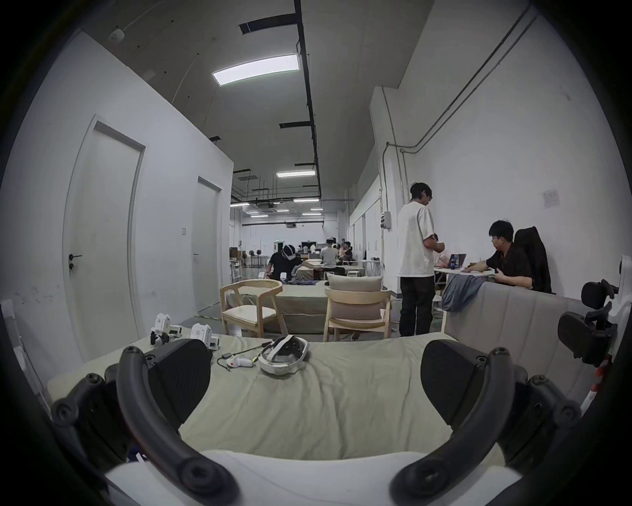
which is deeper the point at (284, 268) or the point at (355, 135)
The point at (355, 135).
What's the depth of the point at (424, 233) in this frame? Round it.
1.5 m.
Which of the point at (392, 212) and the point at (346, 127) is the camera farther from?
The point at (346, 127).
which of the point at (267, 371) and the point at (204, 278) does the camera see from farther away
The point at (204, 278).
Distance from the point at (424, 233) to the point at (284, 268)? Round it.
2.4 m.
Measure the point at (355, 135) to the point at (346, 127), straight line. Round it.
0.6 m.
